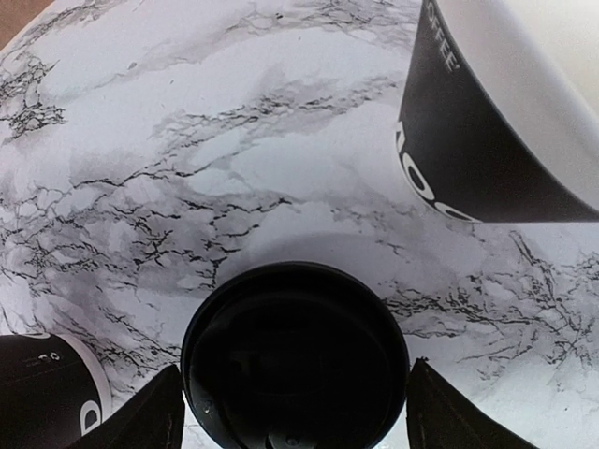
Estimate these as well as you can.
If the image were rotated 180 degrees, which side of the black cup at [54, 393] would the black round lid be on, right or left? Left
If you walked around to the far side and faced the camera, would the black cup be on your right or left relative to the black round lid? Right
